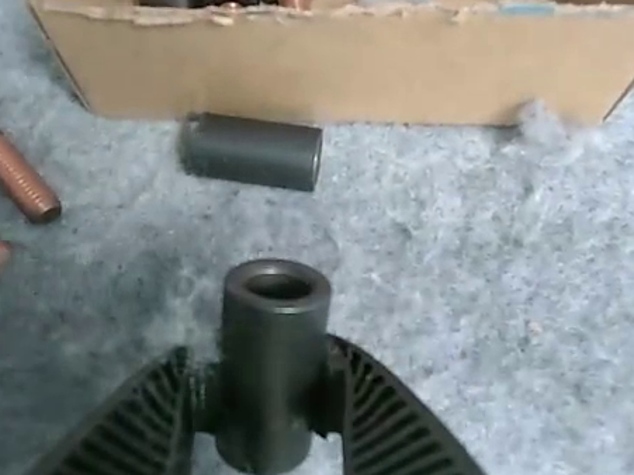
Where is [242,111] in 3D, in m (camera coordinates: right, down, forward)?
(-0.021, -0.036, 0.180)

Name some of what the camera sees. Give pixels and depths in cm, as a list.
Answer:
- spare sleeve (253, 151): 16.5 cm
- cardboard box (370, 61): 15.8 cm
- dark sleeve (274, 315): 10.2 cm

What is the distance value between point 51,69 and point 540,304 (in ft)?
0.514

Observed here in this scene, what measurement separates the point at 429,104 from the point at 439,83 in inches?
0.41

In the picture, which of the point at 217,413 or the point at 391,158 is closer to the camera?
the point at 217,413

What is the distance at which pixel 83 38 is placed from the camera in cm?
15.1

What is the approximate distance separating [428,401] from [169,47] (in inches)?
4.16

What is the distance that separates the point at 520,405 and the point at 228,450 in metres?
0.075

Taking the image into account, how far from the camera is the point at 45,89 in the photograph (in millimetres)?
188

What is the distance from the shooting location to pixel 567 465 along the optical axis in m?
0.148

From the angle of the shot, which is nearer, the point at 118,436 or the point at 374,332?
the point at 118,436

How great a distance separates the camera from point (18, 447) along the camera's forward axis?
5.74 inches

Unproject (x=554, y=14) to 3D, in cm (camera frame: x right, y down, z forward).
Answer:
(5.3, -4.9, 14.2)

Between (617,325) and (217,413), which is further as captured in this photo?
(617,325)

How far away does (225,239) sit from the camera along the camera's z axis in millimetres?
169

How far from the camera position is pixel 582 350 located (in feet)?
0.523

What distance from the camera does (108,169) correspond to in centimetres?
17.7

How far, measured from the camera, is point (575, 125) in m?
0.182
